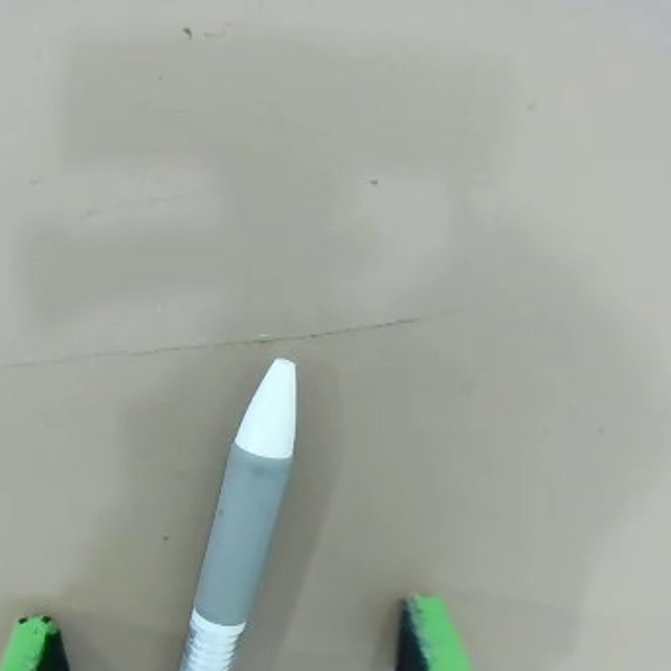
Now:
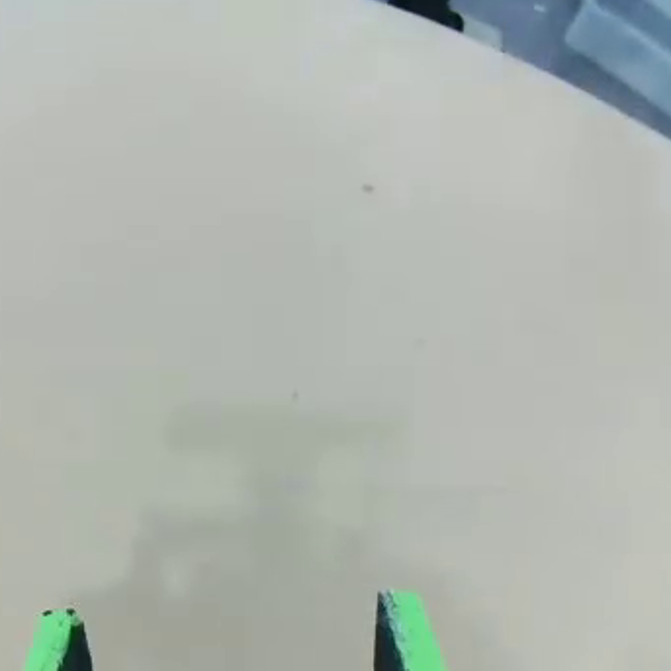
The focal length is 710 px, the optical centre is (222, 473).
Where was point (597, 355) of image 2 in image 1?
[596, 48]
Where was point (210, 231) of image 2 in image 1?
out of view
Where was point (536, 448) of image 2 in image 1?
[473, 241]
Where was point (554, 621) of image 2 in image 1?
[512, 553]
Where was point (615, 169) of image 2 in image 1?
out of view
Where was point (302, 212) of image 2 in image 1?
out of view
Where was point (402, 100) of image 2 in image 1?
out of view
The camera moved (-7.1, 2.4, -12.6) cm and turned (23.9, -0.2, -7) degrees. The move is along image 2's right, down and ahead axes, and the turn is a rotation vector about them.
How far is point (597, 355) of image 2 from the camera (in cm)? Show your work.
In image 1: (596, 48)
Lens distortion: too large to triangulate
Depth by eye ≈ 24.9 cm
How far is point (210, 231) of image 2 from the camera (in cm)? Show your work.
In image 1: out of view, so can't triangulate
Depth by eye ≈ 24.8 cm
